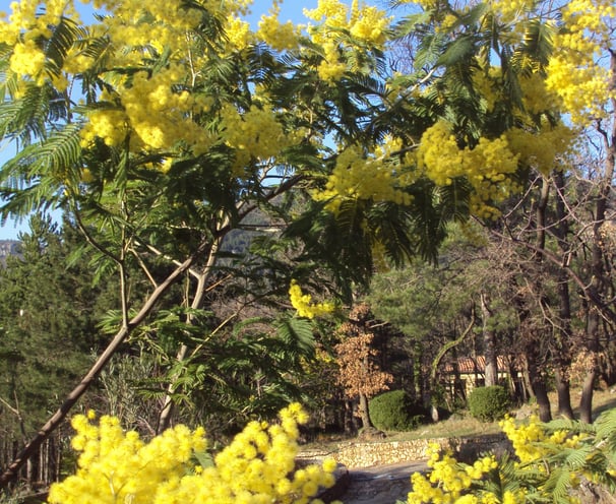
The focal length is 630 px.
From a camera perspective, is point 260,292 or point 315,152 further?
point 260,292

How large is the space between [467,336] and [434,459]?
26.7m

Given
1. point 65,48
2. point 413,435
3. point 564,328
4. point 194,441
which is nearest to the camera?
point 194,441

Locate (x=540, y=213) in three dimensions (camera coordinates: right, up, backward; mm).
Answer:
(5027, 825, -13617)

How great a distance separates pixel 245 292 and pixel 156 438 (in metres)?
2.19

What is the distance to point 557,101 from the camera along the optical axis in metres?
3.05

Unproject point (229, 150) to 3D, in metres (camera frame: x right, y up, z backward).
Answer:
(-0.34, 0.43, -2.70)

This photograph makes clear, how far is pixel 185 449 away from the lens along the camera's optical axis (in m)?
1.65

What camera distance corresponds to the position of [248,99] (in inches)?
122

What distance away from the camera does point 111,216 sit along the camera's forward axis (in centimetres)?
298

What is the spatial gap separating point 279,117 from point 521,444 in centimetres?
266

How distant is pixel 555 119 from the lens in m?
3.30

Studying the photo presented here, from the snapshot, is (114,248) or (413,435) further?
(413,435)

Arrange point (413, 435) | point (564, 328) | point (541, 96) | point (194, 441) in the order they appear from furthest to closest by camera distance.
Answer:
point (413, 435) → point (564, 328) → point (541, 96) → point (194, 441)

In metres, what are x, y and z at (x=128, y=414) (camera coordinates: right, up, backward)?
(-2.95, -2.67, -10.36)

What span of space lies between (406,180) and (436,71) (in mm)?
735

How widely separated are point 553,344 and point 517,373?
16.3 m

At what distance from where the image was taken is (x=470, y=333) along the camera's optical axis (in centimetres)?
2859

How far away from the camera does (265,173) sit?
352 centimetres

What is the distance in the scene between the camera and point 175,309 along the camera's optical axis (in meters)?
3.95

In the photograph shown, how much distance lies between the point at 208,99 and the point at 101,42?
541mm

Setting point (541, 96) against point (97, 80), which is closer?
point (97, 80)

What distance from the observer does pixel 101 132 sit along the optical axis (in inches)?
93.4
